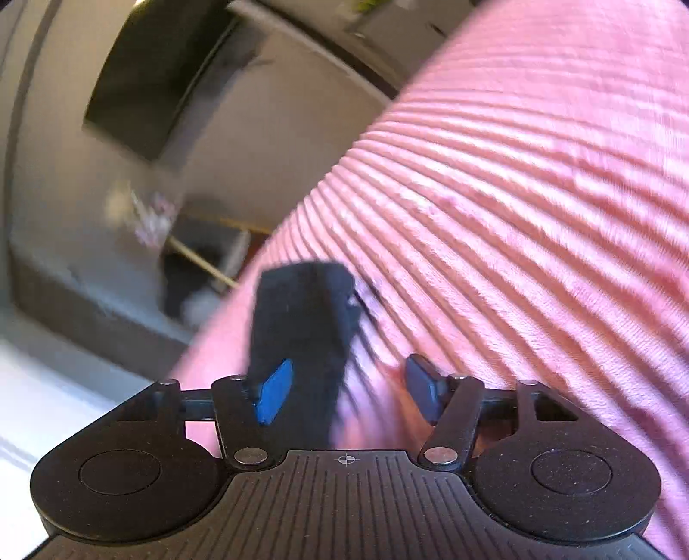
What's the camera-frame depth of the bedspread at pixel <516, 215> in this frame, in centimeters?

approximately 13.4 cm

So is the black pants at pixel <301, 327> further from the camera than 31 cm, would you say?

no

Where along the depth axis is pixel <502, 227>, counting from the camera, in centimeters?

approximately 14.0 cm

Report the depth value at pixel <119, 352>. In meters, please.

approximately 2.645 m

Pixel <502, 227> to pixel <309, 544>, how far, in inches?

approximately 5.7 in

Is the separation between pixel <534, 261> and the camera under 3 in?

no

